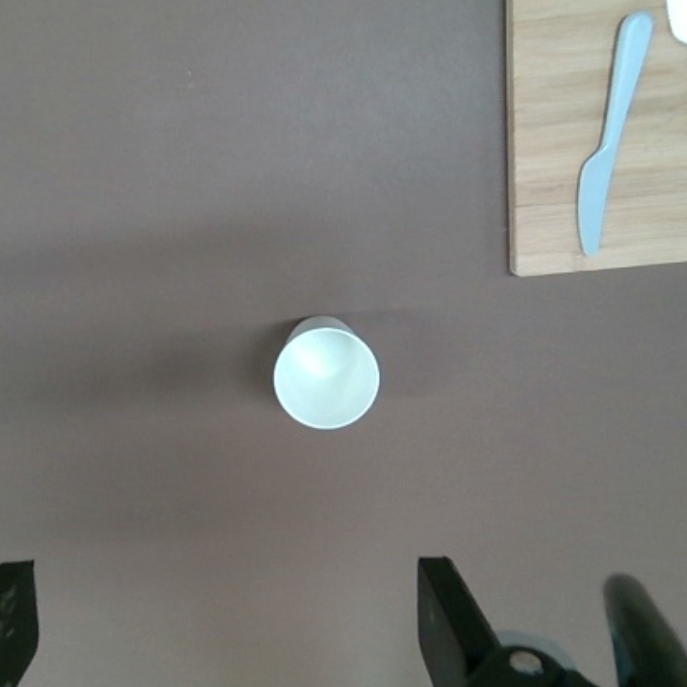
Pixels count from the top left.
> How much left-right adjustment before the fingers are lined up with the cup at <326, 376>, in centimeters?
right by 6.0 cm
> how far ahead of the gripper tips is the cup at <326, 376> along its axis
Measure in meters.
0.354 m
